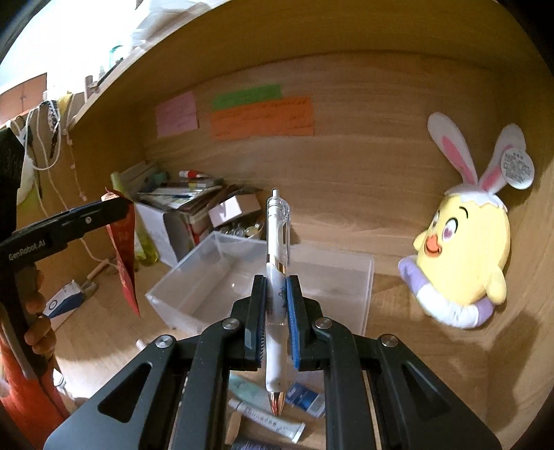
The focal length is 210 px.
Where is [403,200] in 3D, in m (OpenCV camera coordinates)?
(0.212, -0.048, 0.299)

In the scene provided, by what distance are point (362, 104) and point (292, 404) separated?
15.49 inches

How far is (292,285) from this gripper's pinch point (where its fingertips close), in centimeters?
2.5

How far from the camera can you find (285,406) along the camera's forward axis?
17.2 cm

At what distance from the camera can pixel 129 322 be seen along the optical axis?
0.284 meters

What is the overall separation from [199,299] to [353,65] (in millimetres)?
433

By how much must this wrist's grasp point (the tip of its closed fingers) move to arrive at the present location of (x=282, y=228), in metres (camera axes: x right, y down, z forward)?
(0.005, -0.037, 0.015)

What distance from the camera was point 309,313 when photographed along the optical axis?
84mm

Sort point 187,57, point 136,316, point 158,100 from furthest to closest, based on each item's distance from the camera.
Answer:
point 158,100, point 136,316, point 187,57

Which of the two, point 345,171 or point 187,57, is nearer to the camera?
point 187,57

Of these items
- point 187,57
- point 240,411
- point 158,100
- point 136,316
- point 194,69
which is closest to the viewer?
point 240,411

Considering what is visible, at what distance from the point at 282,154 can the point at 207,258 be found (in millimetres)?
218

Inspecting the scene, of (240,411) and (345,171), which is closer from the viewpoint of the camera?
(240,411)

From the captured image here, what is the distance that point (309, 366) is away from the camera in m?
0.060

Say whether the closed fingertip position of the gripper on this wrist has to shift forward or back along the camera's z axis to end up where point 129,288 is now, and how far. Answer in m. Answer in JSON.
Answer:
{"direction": "forward", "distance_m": 0.044}

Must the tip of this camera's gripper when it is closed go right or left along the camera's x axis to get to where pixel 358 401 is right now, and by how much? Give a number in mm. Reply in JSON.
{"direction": "right", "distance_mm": 20}

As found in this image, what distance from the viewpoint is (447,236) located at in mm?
186

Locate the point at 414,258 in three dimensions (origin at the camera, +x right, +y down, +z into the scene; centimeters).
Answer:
(20.8, 4.2, 26.3)

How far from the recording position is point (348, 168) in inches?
12.53

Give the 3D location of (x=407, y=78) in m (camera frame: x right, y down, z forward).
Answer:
(0.190, -0.214, 0.199)

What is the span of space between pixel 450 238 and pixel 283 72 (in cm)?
33.3

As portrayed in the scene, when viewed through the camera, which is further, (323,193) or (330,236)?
(330,236)

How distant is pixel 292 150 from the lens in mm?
344

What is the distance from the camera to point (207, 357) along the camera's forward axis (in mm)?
54

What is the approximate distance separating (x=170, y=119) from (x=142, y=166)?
16.1cm

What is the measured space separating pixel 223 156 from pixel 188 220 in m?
0.145

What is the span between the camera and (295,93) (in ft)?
0.944
